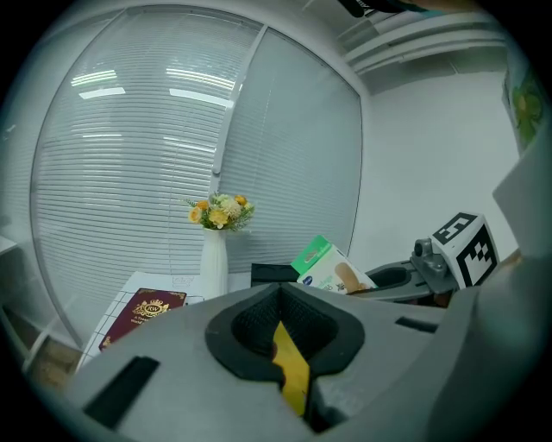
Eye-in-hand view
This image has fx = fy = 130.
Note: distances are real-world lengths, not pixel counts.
How far from the spot at pixel <246, 211> is the spot at pixel <252, 316>? -> About 36.3 cm.
What depth would a depth sensor at the camera report for the spot at pixel <353, 234>? -> About 102.9 cm.
Estimate the distance that separates the spot at pixel <291, 160> and the spot at pixel <347, 161>. -> About 52.3 cm.
